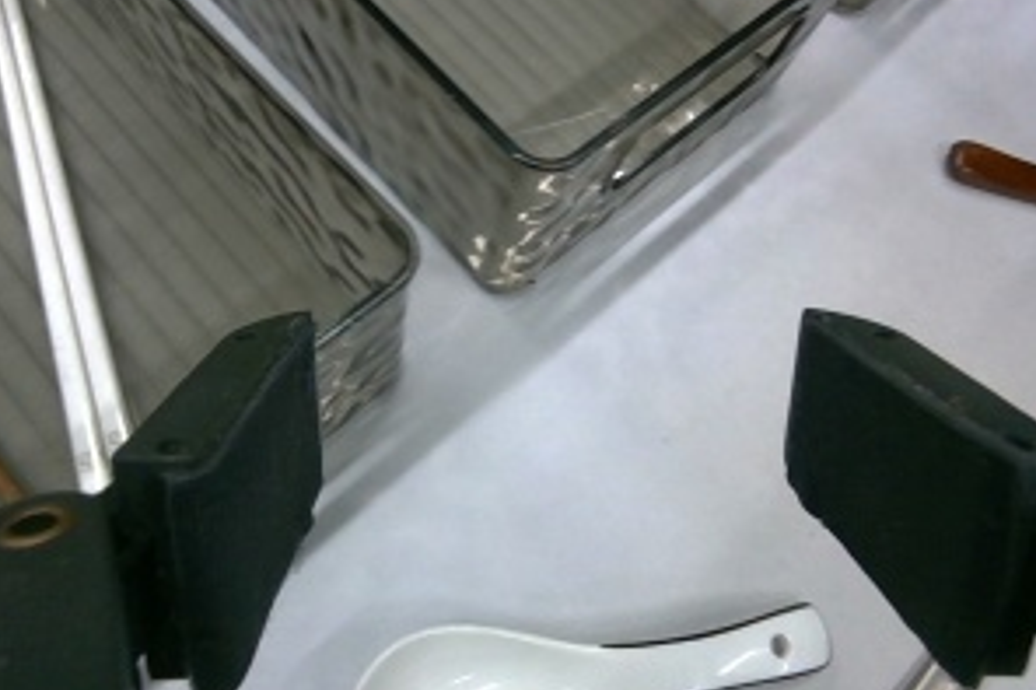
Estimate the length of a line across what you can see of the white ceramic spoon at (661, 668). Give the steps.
Physical size ≈ 12.7 cm
Edge pixels: (359, 687), (828, 659)
Apparent size = sqrt((828 - 359)^2 + (687 - 659)^2) = 470 px
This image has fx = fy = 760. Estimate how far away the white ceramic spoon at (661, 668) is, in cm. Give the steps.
Distance from the camera = focal length * physical size / apparent size = 760 * 12.7 / 470 = 20.5 cm
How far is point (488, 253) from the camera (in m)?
0.224
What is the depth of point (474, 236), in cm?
22.3
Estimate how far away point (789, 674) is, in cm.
20.3
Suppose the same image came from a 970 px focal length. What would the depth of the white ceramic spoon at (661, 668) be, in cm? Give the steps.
Distance from the camera = focal length * physical size / apparent size = 970 * 12.7 / 470 = 26.2 cm
